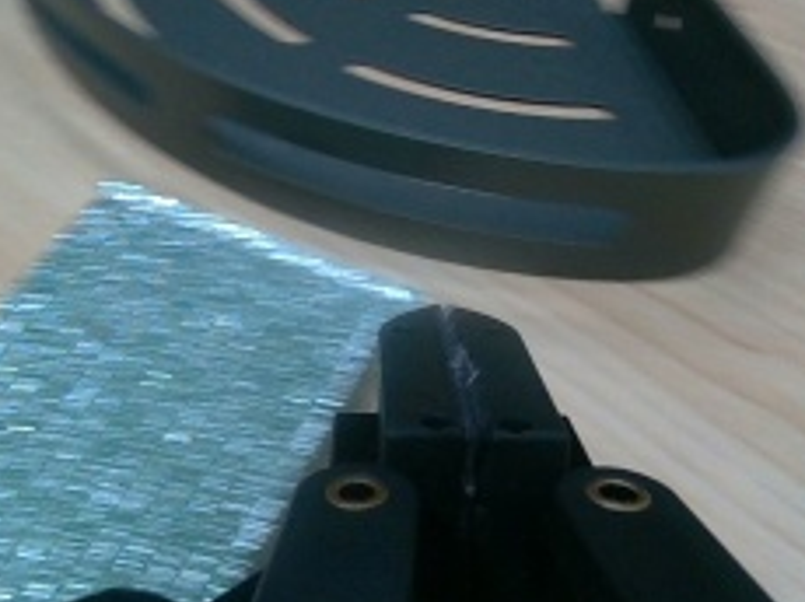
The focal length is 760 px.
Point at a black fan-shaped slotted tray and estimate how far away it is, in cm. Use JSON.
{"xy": [386, 68], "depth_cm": 25.9}
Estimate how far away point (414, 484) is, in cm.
8.0
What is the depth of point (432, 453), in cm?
7.9
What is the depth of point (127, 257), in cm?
19.9
